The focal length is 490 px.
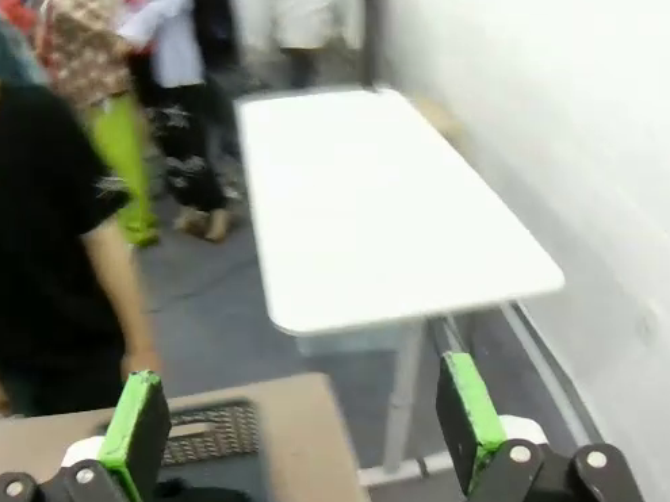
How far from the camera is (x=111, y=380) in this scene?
0.880 metres

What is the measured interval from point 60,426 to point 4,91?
54.6 centimetres

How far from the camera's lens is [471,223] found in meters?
1.073

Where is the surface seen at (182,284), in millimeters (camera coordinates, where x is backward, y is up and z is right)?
(-2271, -159, -726)

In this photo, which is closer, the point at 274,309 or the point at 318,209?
the point at 274,309

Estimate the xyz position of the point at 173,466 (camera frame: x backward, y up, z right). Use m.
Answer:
(-0.626, -0.303, -0.225)

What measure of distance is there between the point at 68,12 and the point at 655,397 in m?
2.630

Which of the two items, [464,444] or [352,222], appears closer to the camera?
[464,444]

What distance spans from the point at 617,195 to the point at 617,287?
0.286 metres

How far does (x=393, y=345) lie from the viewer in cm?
193.2

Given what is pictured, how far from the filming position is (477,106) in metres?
2.101

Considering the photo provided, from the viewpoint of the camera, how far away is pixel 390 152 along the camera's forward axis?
135.1 centimetres

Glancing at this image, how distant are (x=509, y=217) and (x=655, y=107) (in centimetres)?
53.6

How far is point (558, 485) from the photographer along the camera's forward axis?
88 millimetres

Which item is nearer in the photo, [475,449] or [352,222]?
[475,449]

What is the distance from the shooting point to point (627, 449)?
134.2cm

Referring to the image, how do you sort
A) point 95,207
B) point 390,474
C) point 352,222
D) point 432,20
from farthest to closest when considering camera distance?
point 432,20, point 390,474, point 352,222, point 95,207

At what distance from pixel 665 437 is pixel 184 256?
7.298ft

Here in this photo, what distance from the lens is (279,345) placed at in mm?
1969

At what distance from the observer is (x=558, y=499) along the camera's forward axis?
0.087 meters

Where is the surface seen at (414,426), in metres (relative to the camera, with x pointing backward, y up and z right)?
(-1.649, -0.615, 0.285)

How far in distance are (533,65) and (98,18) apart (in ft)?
5.950

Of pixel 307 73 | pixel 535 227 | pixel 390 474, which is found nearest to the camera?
pixel 390 474
